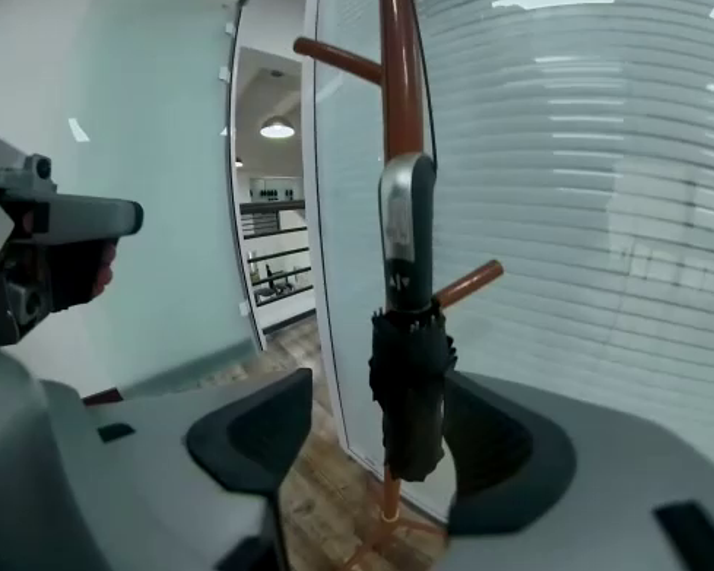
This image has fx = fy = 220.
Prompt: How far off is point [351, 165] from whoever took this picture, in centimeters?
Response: The camera is 37.7 cm from point [351, 165].

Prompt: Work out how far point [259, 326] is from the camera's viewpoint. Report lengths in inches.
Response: Its depth is about 53.0 in.

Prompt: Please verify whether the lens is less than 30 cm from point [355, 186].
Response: No.

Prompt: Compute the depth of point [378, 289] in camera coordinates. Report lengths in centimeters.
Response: Looks like 42.1 cm.

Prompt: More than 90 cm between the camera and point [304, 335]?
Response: Yes.

